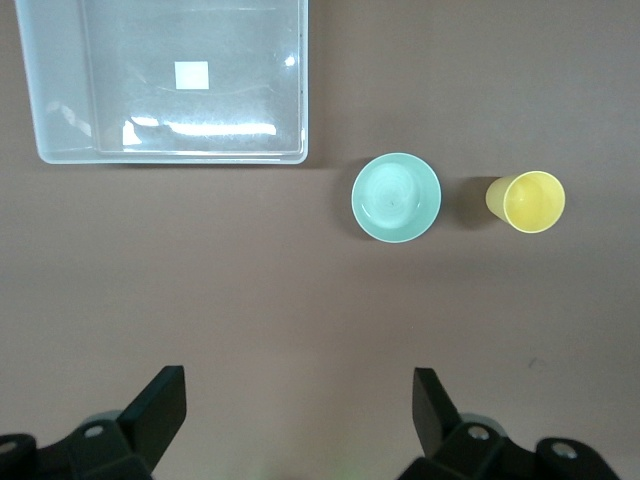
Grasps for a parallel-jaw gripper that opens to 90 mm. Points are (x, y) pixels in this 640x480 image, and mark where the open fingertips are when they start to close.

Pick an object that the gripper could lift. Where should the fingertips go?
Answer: [[501, 228], [519, 165]]

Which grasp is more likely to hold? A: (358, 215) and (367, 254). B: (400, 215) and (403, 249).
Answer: B

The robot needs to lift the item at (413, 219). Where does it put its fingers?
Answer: [[405, 174], [417, 151]]

